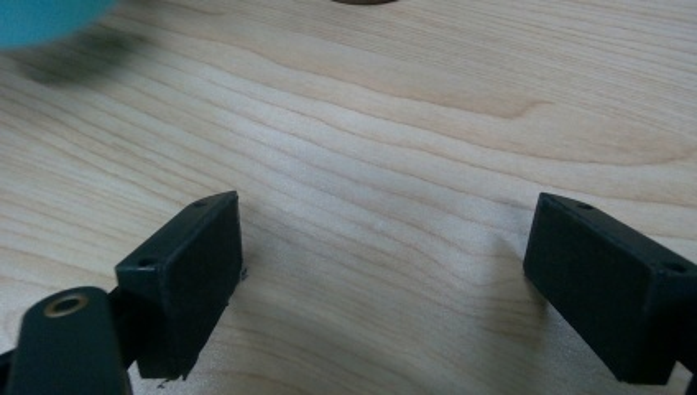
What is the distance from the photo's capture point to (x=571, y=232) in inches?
2.96

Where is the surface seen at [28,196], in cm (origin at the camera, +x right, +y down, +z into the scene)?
(-10.3, 0.0, 11.4)

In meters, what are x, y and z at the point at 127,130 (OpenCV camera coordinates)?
(-0.078, -0.024, 0.126)

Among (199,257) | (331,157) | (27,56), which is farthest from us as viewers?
(27,56)

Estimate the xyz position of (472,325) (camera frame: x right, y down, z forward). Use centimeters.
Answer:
(3.3, 3.4, 9.6)

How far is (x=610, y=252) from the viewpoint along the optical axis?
0.066 meters

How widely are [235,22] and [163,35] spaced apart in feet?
0.100

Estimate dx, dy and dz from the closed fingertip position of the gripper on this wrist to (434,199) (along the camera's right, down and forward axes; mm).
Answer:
(19, -6, 0)

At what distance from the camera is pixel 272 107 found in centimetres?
13.0

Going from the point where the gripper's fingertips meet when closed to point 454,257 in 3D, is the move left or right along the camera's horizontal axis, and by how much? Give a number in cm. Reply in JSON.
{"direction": "right", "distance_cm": 2.2}

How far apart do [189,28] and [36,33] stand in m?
0.057

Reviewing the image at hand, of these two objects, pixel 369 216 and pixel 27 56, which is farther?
pixel 27 56

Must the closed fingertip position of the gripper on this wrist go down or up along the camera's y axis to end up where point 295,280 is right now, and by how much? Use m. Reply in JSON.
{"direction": "down", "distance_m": 0.017}

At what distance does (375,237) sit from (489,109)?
0.215 feet

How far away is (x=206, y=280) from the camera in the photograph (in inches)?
2.84

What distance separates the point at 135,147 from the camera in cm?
12.3

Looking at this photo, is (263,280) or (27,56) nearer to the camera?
(263,280)

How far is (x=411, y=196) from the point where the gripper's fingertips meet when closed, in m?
0.013

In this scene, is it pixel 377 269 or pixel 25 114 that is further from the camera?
pixel 25 114

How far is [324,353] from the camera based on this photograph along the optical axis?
93 mm

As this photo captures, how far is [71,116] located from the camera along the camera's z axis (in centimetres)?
12.9

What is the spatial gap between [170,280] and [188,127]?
0.081m

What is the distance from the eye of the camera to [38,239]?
108 millimetres

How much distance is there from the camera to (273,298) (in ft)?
0.325

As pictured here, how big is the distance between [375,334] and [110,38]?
6.19 inches

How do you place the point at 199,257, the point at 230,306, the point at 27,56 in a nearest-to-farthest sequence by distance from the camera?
the point at 199,257 → the point at 230,306 → the point at 27,56

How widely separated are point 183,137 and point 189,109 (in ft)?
0.042
